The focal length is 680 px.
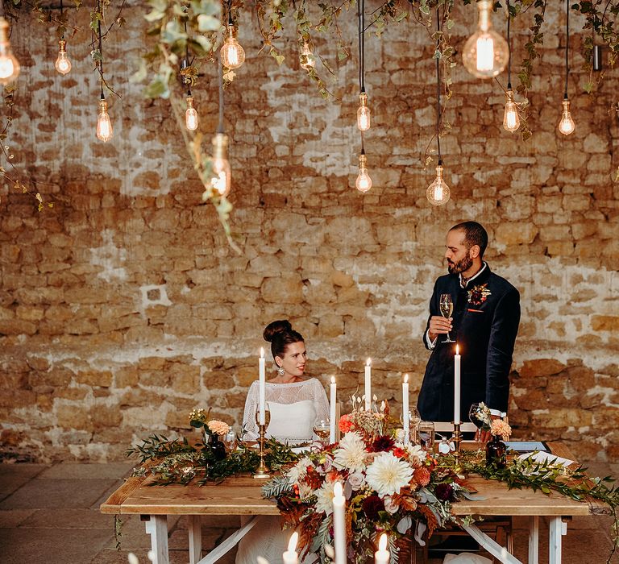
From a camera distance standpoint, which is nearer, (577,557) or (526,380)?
(577,557)

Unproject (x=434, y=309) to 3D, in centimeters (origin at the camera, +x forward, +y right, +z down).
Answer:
(429, 79, 18)

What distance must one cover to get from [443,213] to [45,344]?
339cm

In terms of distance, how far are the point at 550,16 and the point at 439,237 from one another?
1.86 meters

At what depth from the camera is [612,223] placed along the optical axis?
516 cm

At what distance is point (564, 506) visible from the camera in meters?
2.56

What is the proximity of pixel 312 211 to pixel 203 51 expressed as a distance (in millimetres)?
3841

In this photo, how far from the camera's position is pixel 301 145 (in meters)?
5.36

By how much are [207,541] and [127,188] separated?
2.87 m

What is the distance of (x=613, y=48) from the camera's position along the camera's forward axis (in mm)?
3631

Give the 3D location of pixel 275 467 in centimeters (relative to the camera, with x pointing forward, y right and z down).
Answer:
(298, -15, 82)

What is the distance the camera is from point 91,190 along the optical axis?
549cm

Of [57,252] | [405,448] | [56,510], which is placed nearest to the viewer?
[405,448]

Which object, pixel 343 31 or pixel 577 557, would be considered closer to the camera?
pixel 577 557

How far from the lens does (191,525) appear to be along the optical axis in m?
3.38

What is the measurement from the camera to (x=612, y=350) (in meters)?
5.20

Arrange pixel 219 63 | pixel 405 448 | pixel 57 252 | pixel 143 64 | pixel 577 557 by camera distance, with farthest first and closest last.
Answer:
pixel 57 252 > pixel 577 557 > pixel 405 448 > pixel 219 63 > pixel 143 64

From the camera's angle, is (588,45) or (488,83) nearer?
(588,45)

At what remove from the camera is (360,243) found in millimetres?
5324

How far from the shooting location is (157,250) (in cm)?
546

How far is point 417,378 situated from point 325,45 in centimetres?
270

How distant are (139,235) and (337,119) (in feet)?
6.00

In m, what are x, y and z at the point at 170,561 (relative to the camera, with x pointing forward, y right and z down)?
(3.70, -0.76, 1.53)
